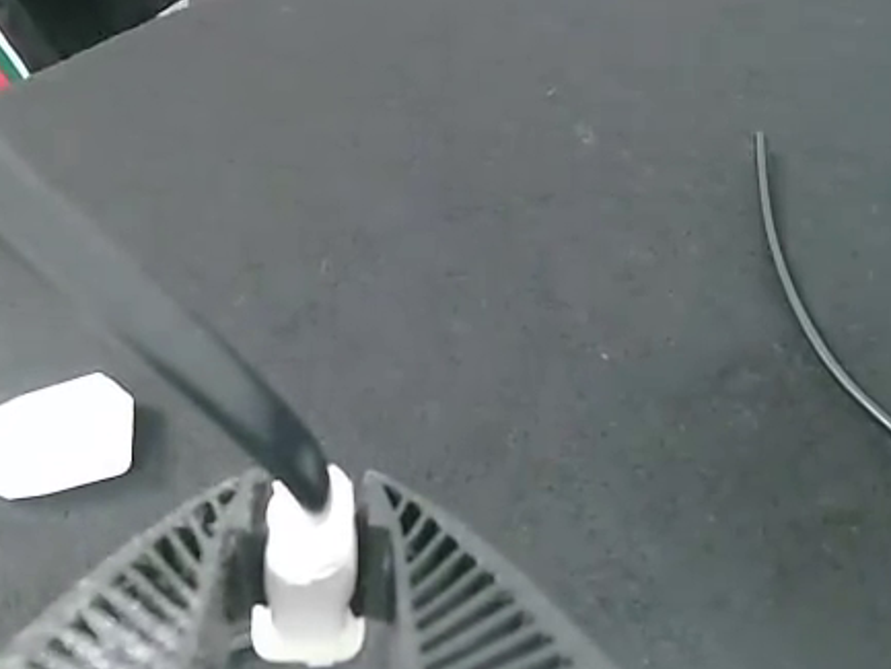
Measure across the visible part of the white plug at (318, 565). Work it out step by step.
Actual size ~ 1.2 cm
Edges: (264, 565), (357, 565)
Apparent size = 357 - 264 = 93 px
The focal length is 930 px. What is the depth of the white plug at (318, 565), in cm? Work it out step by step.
Distance = focal length * actual size / apparent size = 930 * 1.2 / 93 = 12.0 cm
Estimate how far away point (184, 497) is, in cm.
28.6
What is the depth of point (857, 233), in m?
0.27
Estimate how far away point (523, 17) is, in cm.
34.6
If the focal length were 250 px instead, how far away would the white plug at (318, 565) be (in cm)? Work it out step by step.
Distance = focal length * actual size / apparent size = 250 * 1.2 / 93 = 3.2 cm
